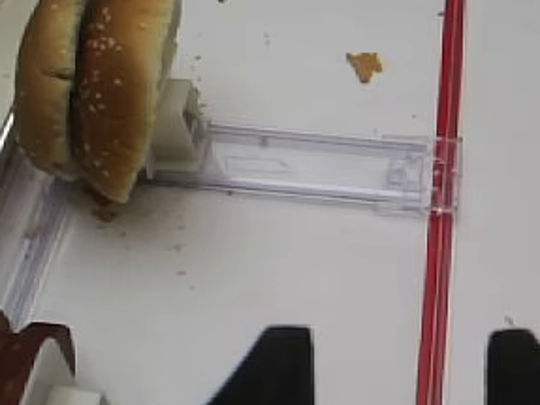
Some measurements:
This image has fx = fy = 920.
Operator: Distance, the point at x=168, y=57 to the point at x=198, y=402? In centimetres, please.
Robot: They're about 13cm apart.
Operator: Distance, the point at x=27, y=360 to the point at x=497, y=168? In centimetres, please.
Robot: They're about 21cm apart.
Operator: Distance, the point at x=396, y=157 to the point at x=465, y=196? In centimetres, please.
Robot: They're about 4cm apart.
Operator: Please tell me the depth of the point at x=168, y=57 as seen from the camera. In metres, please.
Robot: The point at x=168, y=57 sits about 0.36m away.
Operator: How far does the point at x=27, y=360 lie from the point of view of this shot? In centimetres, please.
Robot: Around 31cm.
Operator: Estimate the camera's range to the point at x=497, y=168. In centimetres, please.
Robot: 40cm or so.
